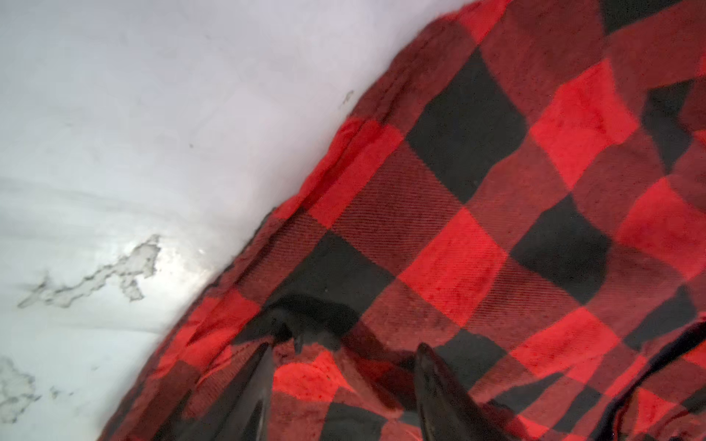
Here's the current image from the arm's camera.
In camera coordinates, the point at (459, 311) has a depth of 0.121 metres.
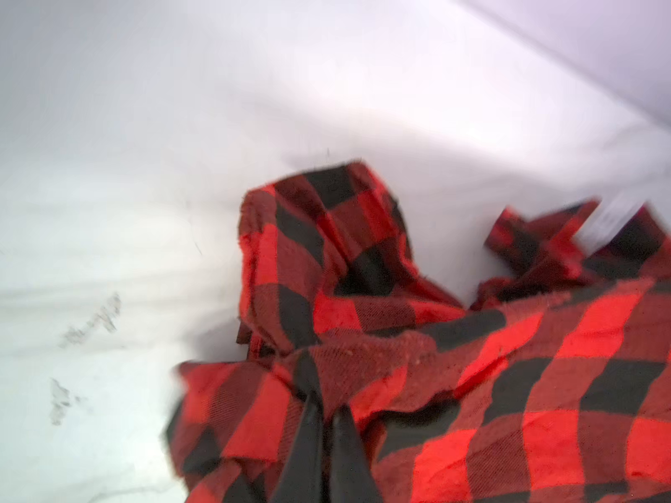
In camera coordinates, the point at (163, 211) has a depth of 0.222 metres.
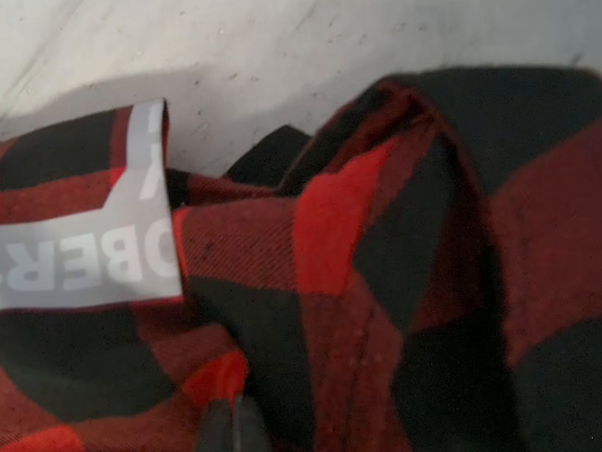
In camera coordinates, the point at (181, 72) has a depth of 0.137 metres.
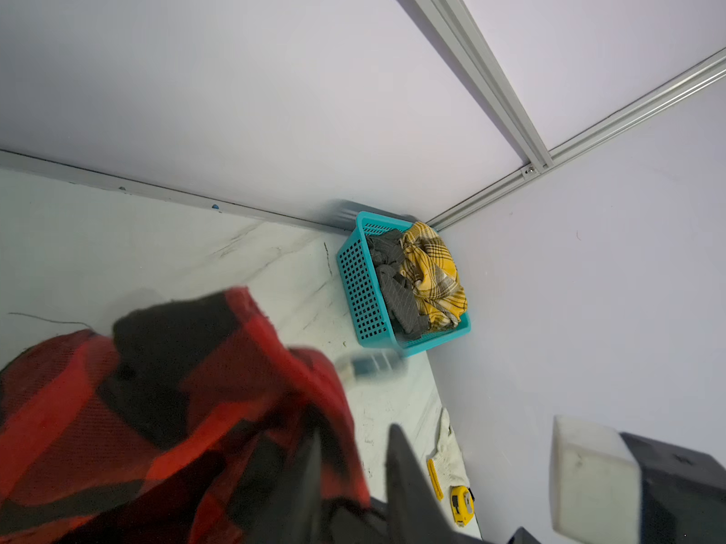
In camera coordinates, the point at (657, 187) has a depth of 0.568 metres.
